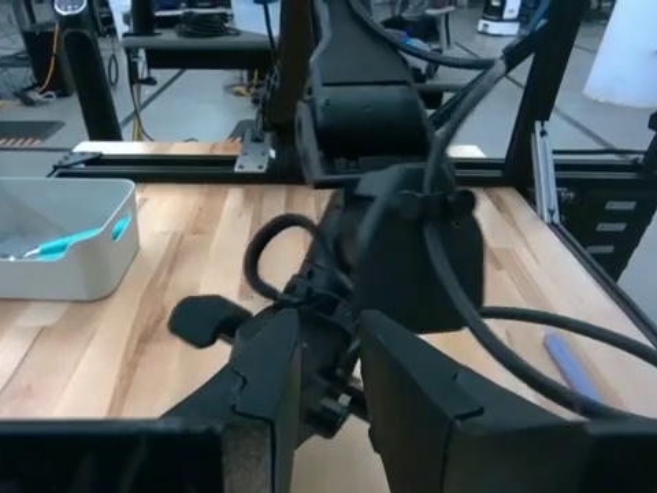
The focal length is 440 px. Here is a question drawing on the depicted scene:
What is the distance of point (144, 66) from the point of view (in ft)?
3.291

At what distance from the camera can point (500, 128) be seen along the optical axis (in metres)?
3.017

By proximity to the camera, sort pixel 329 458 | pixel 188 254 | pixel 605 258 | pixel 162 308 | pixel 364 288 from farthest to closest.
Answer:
pixel 605 258
pixel 188 254
pixel 162 308
pixel 329 458
pixel 364 288

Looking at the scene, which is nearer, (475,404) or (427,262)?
(475,404)

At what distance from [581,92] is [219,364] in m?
4.836

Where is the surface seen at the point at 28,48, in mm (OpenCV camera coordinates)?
(-2508, -1655, 3475)

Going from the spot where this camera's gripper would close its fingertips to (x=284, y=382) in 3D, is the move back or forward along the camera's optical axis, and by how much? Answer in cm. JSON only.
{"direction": "back", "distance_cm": 4.2}

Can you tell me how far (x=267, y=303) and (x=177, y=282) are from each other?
0.356ft

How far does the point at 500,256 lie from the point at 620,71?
13.643 ft

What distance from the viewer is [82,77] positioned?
165.3 cm

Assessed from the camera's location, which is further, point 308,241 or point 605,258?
point 605,258

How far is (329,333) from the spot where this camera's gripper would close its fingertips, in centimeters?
13.9

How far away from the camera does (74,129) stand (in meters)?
3.193

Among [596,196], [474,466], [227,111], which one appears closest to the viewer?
[474,466]

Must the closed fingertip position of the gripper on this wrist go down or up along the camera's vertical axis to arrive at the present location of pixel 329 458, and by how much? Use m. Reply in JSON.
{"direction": "down", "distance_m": 0.137}

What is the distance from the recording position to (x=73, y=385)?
1.180 ft

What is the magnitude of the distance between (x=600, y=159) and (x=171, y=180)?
2.328ft

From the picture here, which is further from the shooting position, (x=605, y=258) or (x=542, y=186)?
(x=605, y=258)

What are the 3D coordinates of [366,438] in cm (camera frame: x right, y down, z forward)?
(2.8, 14.8, 34.2)

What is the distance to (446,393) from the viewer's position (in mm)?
66

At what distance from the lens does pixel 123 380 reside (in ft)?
1.212

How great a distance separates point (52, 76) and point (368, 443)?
4382 mm

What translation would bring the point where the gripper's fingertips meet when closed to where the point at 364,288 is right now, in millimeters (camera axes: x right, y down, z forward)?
(15, -2, 83)

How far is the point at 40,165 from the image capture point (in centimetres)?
268.7

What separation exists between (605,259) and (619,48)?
3.823 metres

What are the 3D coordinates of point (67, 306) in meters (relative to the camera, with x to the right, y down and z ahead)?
(-0.273, 0.062, 0.439)

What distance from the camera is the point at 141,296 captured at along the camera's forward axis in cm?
46.1
